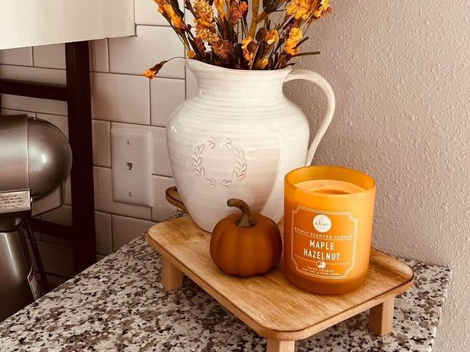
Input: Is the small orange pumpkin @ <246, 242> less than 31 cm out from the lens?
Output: No
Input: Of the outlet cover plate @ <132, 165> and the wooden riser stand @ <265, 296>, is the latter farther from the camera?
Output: No
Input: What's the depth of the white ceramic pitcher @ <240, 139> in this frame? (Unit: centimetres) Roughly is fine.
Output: Around 79 cm
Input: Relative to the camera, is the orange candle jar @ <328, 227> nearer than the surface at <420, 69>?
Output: Yes
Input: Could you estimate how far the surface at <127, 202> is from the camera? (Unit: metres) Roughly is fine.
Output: Around 1.11 m
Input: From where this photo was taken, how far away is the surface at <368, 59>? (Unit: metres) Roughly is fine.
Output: Around 0.93 m
